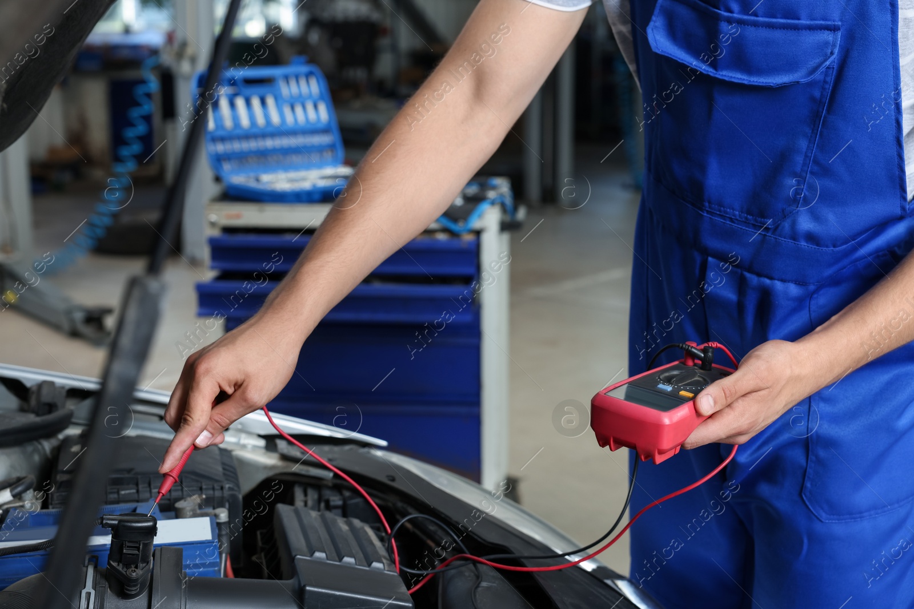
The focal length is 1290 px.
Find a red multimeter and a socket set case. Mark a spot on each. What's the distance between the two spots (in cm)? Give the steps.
Red multimeter: pixel (656, 406), depth ≈ 116.8 cm
Socket set case: pixel (275, 133), depth ≈ 258.0 cm
Difference in the image plane ≈ 69.8 cm
Depth difference = 258.0 - 116.8 = 141.2 cm
Total distance = sqrt(difference in the image plane^2 + depth difference^2) = sqrt(69.8^2 + 141.2^2) = 157.5 cm
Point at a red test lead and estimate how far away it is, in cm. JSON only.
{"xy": [171, 479], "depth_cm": 123.3}
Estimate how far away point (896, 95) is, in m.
1.216
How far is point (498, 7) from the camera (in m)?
1.358
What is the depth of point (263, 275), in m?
2.318
